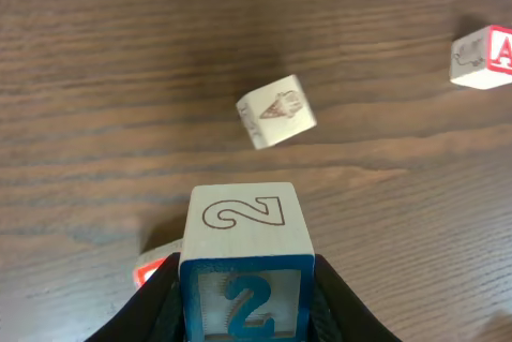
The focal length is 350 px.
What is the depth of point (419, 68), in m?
0.235
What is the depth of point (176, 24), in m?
0.206
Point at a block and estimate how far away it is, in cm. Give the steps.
Pixel: (246, 262)
Edge pixels: (180, 262), (314, 262)
Size in pixels = 314 - 180 = 134 px
Real size: about 2.9 cm
Distance = focal length * real size / size in pixels = 350 * 2.9 / 134 = 7.6 cm
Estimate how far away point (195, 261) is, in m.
0.073
